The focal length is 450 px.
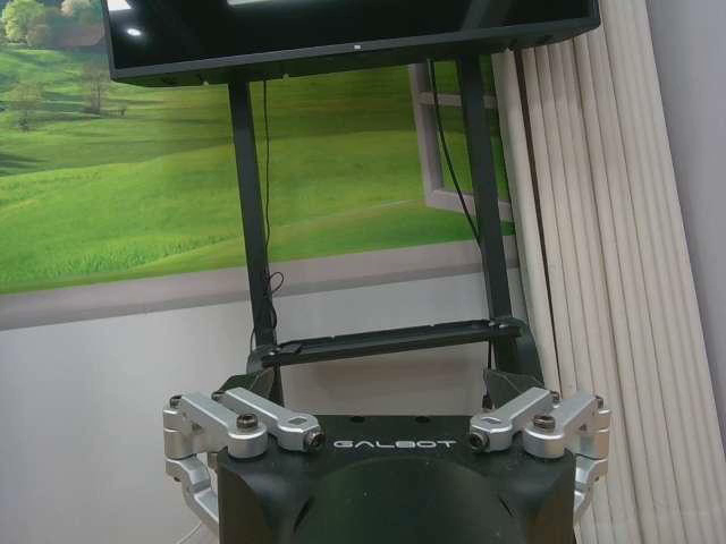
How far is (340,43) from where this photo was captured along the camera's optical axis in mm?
855

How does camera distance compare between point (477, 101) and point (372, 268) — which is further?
point (372, 268)

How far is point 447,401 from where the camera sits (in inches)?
43.11

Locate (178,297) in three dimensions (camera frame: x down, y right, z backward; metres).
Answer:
(0.054, -0.431, -1.073)

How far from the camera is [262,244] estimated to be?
3.163 ft

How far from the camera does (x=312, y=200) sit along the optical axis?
109.3 cm

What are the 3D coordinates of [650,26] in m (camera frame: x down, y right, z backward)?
(-0.590, 0.696, -1.035)

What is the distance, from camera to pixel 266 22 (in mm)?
854

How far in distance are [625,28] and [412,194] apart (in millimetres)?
600

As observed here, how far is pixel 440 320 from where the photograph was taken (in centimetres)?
110.2

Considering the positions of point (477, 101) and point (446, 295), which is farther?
point (446, 295)

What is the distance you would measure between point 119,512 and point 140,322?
459 mm

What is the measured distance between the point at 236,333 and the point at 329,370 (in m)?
0.243

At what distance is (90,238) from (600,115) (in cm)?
122.6

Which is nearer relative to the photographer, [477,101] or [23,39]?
[477,101]

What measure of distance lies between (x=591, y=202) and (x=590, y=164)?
8.5 cm

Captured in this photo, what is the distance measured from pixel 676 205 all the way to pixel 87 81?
4.650ft

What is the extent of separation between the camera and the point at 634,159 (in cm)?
97.9

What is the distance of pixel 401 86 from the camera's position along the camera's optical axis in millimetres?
1110

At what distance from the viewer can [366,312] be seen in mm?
1093

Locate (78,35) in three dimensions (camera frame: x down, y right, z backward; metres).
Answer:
(-0.591, -0.683, -1.079)
